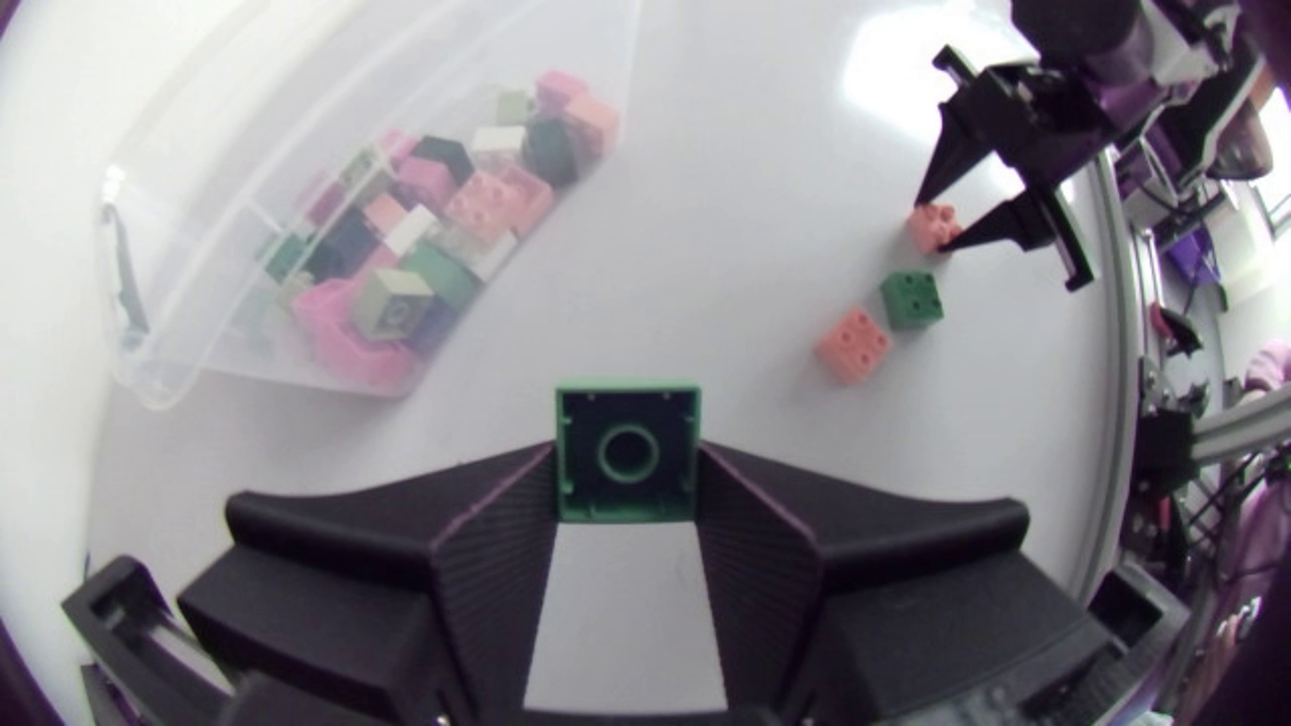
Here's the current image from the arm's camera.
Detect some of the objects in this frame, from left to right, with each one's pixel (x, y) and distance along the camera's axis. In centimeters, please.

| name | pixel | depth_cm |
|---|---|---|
| clear plastic bin | [325, 190] | 10.6 |
| bright pink toy block | [325, 194] | 10.7 |
| bright pink toy block | [329, 301] | 14.2 |
| bright pink toy block | [384, 366] | 20.6 |
| bright pink toy block | [384, 212] | 14.2 |
| bright pink toy block | [398, 146] | 12.4 |
| bright pink toy block | [428, 182] | 15.5 |
| bright pink toy block | [487, 208] | 21.1 |
| bright pink toy block | [535, 196] | 24.7 |
| bright pink toy block | [555, 89] | 18.9 |
| bright pink toy block | [594, 124] | 24.8 |
| bright pink toy block | [856, 345] | 22.3 |
| bright pink toy block | [932, 226] | 24.6 |

